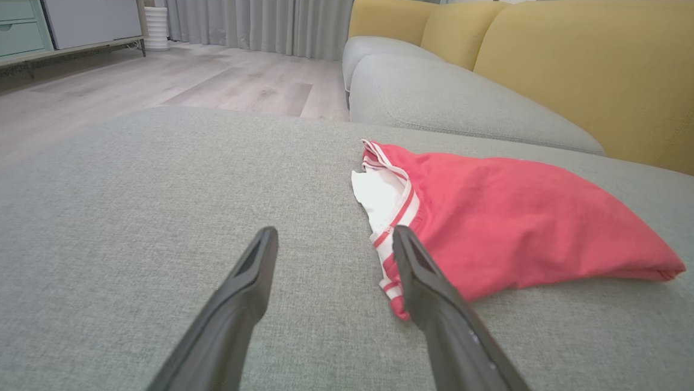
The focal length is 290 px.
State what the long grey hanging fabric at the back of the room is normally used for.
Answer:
covering a window
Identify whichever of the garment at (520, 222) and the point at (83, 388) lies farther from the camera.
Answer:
The more distant is the garment at (520, 222).
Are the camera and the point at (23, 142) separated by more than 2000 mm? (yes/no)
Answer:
No
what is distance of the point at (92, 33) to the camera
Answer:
Somewhere near 1838 mm.
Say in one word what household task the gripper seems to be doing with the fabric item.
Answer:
folding
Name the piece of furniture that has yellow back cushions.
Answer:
the sofa
